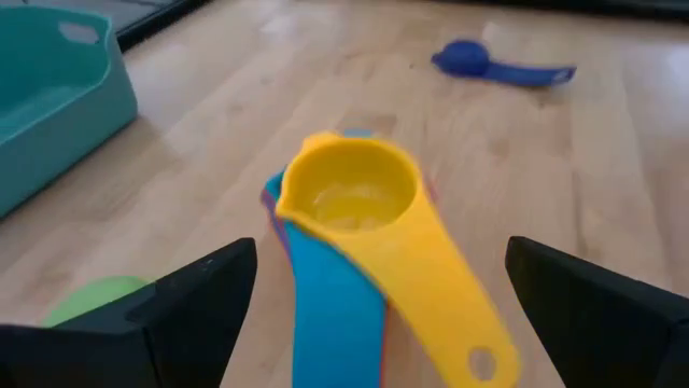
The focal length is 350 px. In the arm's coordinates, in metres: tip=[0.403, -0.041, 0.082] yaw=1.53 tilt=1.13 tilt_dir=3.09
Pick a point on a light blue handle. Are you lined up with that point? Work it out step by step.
Light blue handle: pixel (335, 313)
Spot straight below the gripper: (374, 303)
Error right in the picture ~ -0.015 m
Error up in the picture ~ -0.003 m
Picture right, in the arm's axes = (cos(yaw), sin(yaw)) = (cos(1.53), sin(1.53)) = (0.041, 0.999)
Picture up, in the arm's axes = (-sin(yaw), cos(yaw)) = (-0.999, 0.041)
Move = error right * picture right + error up * picture up = -0.015 * (0.041, 0.999) + (-0.003) * (-0.999, 0.041) = (0.002, -0.015) m
Target = tip + move = (0.403, -0.041) + (0.002, -0.015) = (0.405, -0.056) m
Length of the move = sqrt(0.002**2 + (-0.015)**2) = 0.015 m
Lined up (within 0.02 m)? 0.015 < 0.02, so yes
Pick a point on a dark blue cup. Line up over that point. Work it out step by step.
Dark blue cup: pixel (473, 59)
Spot straight below the gripper: (374, 303)
Error right in the picture ~ 0.112 m
Error up in the picture ~ 0.266 m
Picture right, in the arm's axes = (cos(yaw), sin(yaw)) = (cos(1.53), sin(1.53)) = (0.041, 0.999)
Picture up, in the arm's axes = (-sin(yaw), cos(yaw)) = (-0.999, 0.041)
Move = error right * picture right + error up * picture up = 0.112 * (0.041, 0.999) + 0.266 * (-0.999, 0.041) = (-0.261, 0.123) m
Target = tip + move = (0.403, -0.041) + (-0.261, 0.123) = (0.142, 0.082) m
Length of the move = sqrt((-0.261)**2 + 0.123**2) = 0.289 m
Lined up before the move (within 0.02 m)? 0.289 >= 0.02, so no
